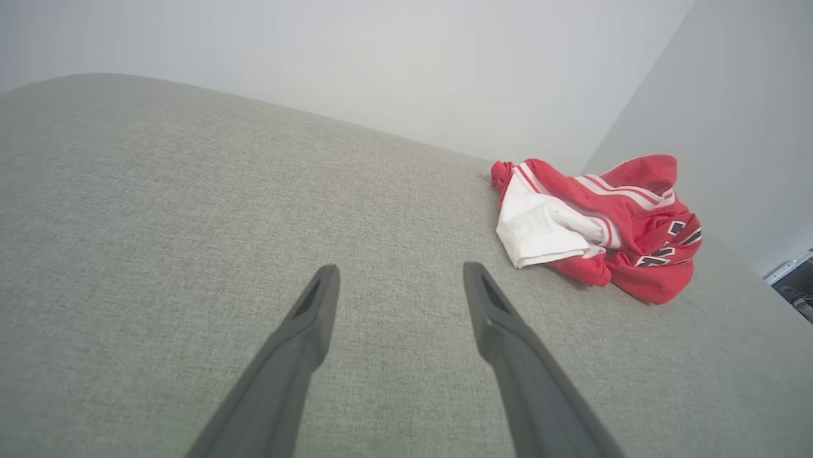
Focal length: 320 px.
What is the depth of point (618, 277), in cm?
28.7
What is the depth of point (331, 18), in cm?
52.3
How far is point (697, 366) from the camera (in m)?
0.25
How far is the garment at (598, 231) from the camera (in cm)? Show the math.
Actual span ≈ 17.5 cm
Edge pixels: (498, 234), (700, 228)
Apparent span = √((700 − 498)² + (234 − 228)²) = 202 px
Depth = focal length × actual span / apparent span = 320 × 17.5 / 202 = 27.7 cm
